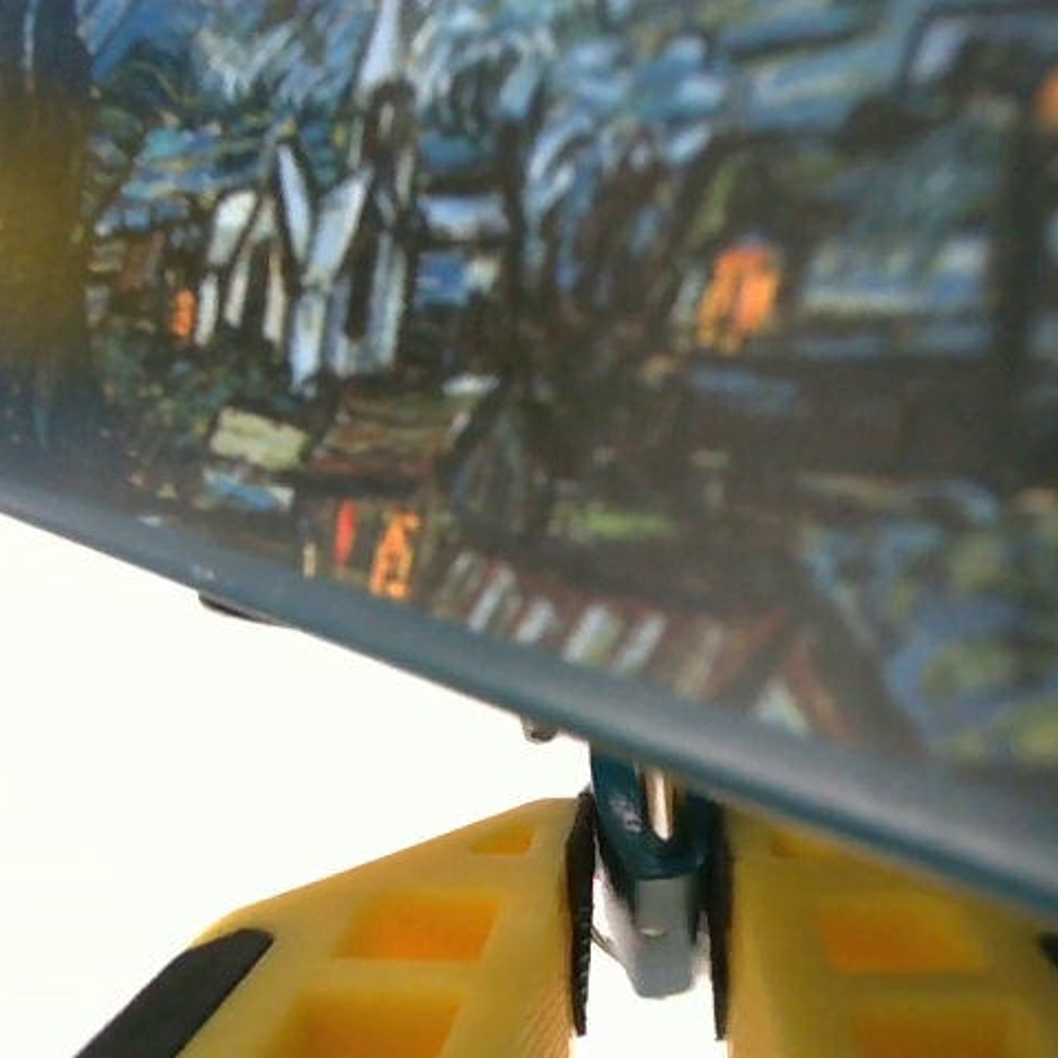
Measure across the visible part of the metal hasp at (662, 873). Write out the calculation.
True size ~ 1.1 cm
Endpoints: (604, 878), (714, 869)
Size in pixels = sqrt((714 - 604)**2 + (878 - 869)**2) = 110 px
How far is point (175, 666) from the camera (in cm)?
19.6
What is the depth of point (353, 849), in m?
0.150
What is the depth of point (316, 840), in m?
0.157
